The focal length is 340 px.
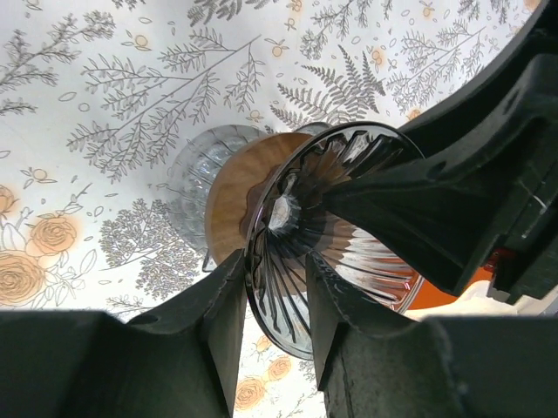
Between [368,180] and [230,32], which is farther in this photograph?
[230,32]

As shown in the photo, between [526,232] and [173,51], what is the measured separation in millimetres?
248

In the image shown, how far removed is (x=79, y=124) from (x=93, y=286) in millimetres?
122

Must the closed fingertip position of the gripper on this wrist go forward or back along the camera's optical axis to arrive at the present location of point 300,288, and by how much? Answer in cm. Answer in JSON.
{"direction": "forward", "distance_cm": 4.1}

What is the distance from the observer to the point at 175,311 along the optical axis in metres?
0.079

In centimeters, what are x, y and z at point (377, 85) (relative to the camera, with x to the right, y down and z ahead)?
(9.7, -12.6, 33.8)

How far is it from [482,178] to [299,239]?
4.62 inches

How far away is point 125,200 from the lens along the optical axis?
259 millimetres

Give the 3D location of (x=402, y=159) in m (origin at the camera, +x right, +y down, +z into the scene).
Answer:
(0.061, -0.026, 0.168)

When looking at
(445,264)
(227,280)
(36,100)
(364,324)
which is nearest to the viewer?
(364,324)

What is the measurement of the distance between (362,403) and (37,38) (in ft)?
0.894

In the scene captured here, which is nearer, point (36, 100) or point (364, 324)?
point (364, 324)

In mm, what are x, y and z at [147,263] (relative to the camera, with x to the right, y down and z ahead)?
(-108, 42, 276)

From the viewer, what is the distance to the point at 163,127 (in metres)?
0.260

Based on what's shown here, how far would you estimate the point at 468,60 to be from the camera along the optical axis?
1.264 ft

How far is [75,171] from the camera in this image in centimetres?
24.0

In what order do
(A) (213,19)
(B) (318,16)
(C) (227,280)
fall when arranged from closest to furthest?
1. (C) (227,280)
2. (A) (213,19)
3. (B) (318,16)

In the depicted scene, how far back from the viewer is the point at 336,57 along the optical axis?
0.312 m

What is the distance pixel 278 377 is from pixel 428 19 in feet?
1.338

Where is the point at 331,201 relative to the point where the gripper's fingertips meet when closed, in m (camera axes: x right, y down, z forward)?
(0.029, -0.025, 0.029)

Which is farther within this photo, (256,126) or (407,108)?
(407,108)

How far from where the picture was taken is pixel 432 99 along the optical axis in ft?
1.228

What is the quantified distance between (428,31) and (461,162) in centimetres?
31.7

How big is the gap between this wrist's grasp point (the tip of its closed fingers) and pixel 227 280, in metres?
0.044

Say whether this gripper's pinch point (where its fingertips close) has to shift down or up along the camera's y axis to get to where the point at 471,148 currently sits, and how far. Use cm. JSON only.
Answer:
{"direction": "up", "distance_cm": 3.9}

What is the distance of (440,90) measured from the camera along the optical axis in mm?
376

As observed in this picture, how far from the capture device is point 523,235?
118mm
